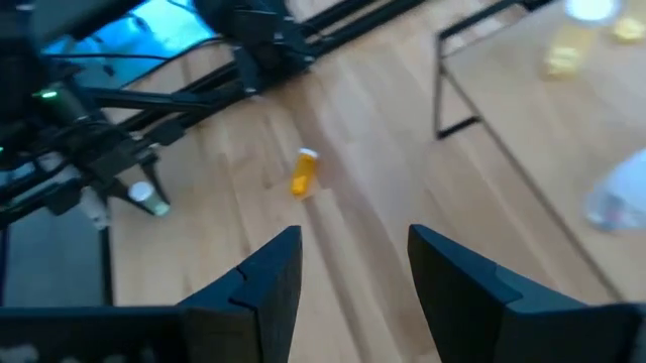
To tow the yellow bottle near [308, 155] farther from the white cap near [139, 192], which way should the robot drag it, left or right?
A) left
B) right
B

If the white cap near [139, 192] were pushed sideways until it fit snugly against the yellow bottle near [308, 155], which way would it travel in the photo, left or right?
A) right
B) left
A

